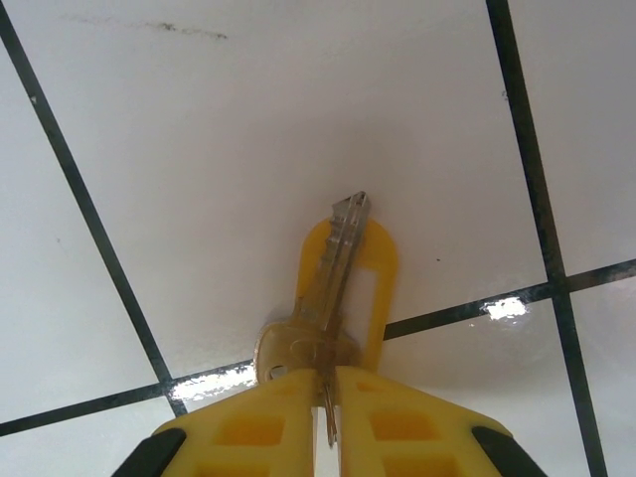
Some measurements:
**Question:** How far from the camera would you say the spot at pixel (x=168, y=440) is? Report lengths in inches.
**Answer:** around 2.4in

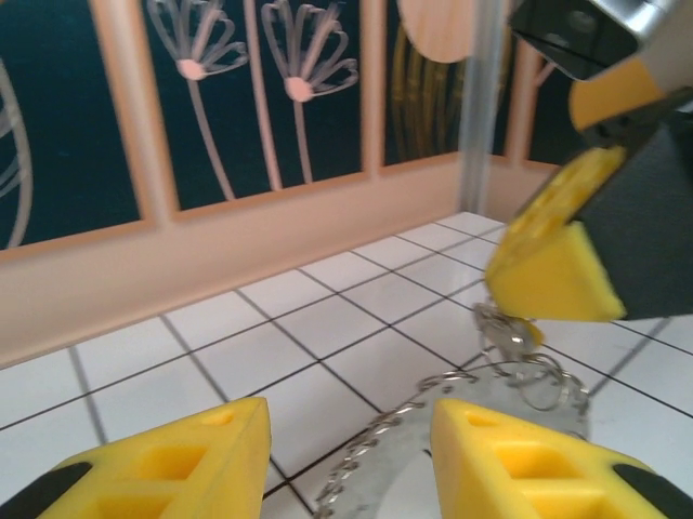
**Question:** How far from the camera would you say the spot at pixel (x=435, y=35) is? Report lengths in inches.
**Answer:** around 28.2in

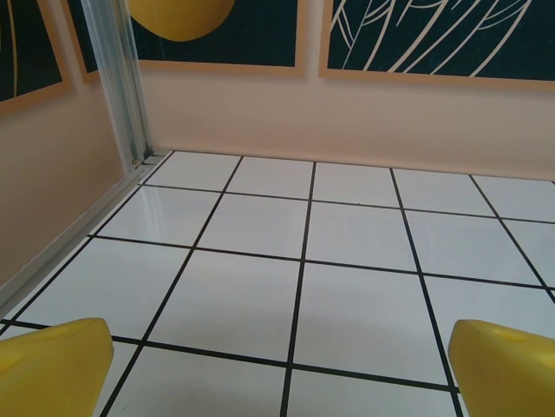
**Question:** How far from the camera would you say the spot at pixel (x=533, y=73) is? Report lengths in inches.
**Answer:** around 15.8in

